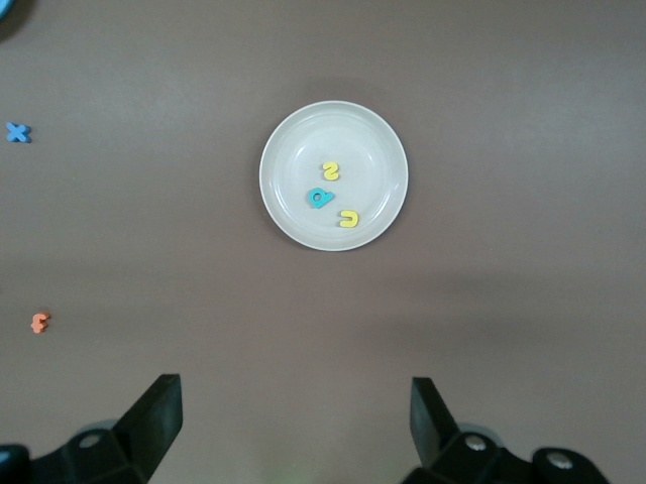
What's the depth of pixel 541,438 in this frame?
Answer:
Its depth is about 617 mm.
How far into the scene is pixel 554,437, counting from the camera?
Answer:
I'd say 616 mm.
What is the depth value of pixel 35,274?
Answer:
Roughly 560 mm.
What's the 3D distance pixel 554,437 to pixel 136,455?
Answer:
About 699 mm.
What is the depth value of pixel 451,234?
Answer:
Around 561 mm.
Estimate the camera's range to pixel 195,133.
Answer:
530 mm from the camera.
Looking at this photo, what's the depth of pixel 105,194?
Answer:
541 mm, roughly.
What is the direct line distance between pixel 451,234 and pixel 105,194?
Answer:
~492 mm
